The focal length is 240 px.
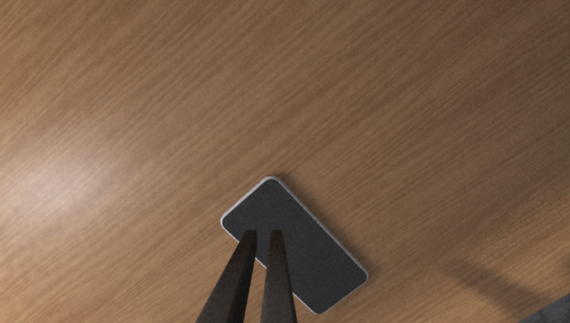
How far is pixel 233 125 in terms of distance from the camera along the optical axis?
0.734 feet

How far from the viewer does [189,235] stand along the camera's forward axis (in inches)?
9.80

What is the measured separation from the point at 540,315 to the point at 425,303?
1.525 meters

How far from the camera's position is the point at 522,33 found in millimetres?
209

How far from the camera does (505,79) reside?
21.8cm

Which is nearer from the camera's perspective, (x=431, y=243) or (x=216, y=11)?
(x=216, y=11)

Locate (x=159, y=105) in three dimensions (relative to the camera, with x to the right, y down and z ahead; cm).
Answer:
(-11.6, -5.2, 21.9)

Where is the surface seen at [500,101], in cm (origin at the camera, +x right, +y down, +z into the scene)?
(20.2, -5.6, 22.2)

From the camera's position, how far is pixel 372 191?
24.1cm

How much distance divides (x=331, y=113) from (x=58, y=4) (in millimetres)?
251

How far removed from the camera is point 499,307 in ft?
0.903

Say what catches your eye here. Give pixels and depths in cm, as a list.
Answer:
- phone (304,241): 24.3 cm

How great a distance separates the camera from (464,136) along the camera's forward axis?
0.229 m

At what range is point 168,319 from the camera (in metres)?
0.272

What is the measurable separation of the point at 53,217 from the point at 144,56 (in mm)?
190

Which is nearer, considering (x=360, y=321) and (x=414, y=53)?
(x=414, y=53)

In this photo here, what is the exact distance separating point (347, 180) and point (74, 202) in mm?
275

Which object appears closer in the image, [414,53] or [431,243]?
[414,53]
